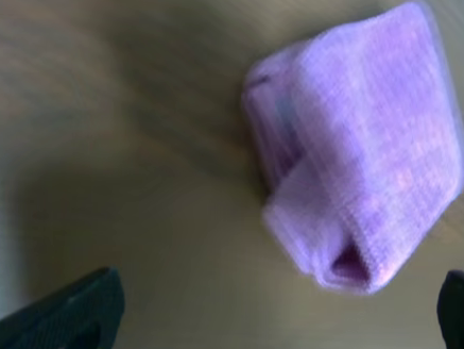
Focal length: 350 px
the purple cloth at (351, 106) lateral offset from the gripper axis = Right: 4 cm
wrist frame vert delta from the tool axis to the purple cloth at (351, 106) = Up: 2 cm
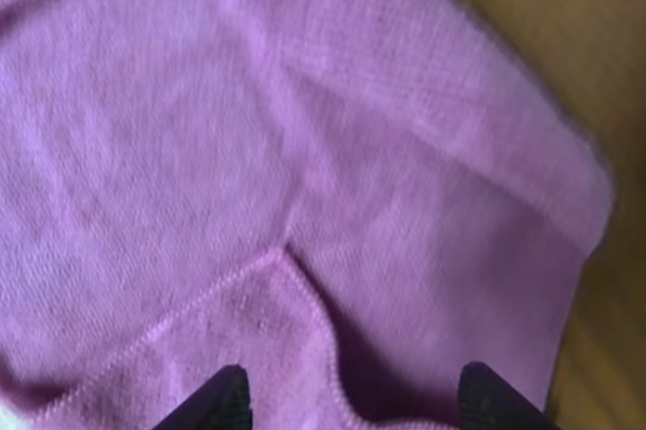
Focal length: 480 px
the purple cloth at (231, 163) lateral offset from the gripper axis = Left: 5 cm
wrist frame vert delta from the tool axis to the purple cloth = Up: 1 cm
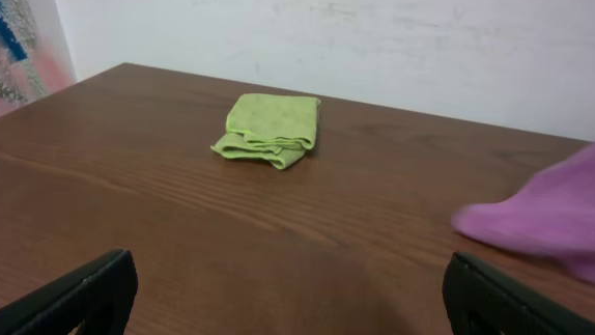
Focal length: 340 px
the green cloth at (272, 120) lateral offset from the gripper axis = Left: 2 cm
